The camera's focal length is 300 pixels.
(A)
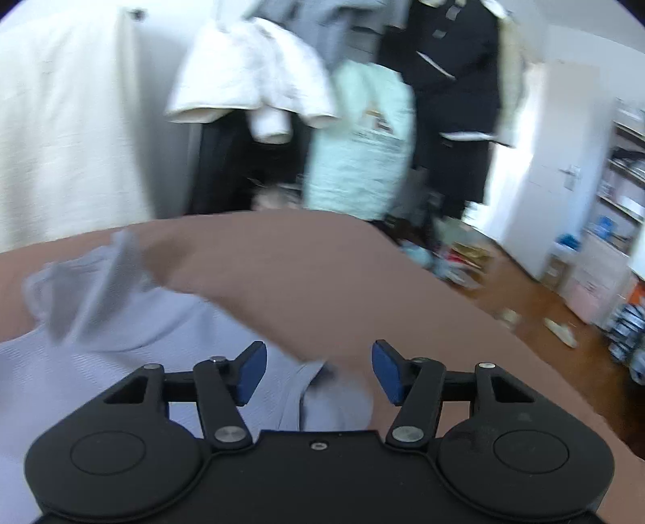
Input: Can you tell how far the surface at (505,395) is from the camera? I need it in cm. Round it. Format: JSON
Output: {"estimate_cm": 7}
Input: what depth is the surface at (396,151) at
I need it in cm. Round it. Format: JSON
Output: {"estimate_cm": 93}
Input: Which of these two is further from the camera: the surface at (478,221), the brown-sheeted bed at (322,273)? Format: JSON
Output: {"estimate": "surface at (478,221)"}
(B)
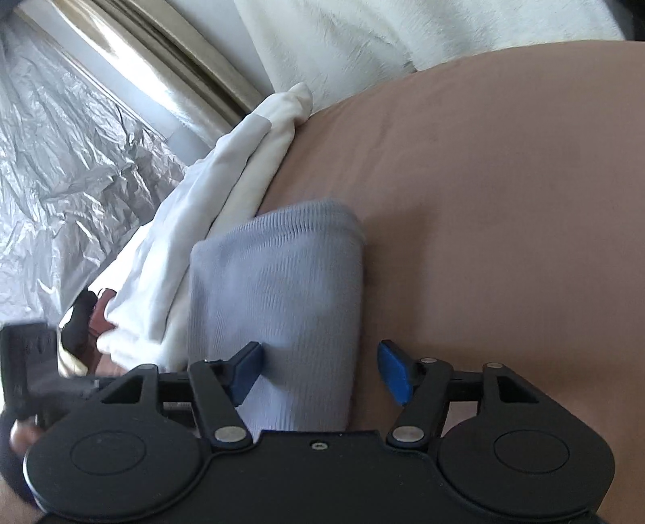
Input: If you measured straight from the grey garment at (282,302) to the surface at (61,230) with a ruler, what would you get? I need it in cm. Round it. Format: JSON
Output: {"estimate_cm": 92}
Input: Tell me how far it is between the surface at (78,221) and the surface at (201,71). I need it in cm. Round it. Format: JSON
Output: {"estimate_cm": 72}
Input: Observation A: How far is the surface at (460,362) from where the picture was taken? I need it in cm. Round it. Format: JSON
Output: {"estimate_cm": 32}
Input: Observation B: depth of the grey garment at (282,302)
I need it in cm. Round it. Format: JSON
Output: {"estimate_cm": 15}
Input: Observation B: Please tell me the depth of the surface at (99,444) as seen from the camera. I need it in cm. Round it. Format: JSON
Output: {"estimate_cm": 4}
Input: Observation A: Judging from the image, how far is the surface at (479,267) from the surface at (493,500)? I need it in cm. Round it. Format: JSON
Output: {"estimate_cm": 194}
